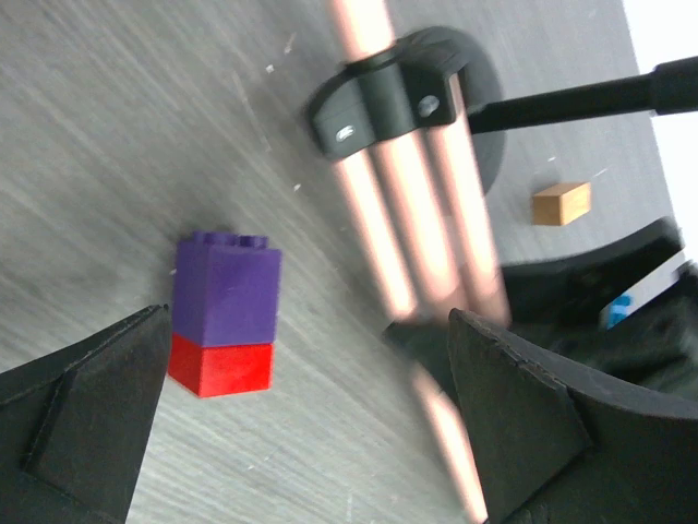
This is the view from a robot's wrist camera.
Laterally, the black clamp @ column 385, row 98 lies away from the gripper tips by three centimetres to the right.
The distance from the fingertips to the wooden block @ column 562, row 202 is twenty-nine centimetres.
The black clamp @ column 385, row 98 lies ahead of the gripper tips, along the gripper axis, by eight centimetres.
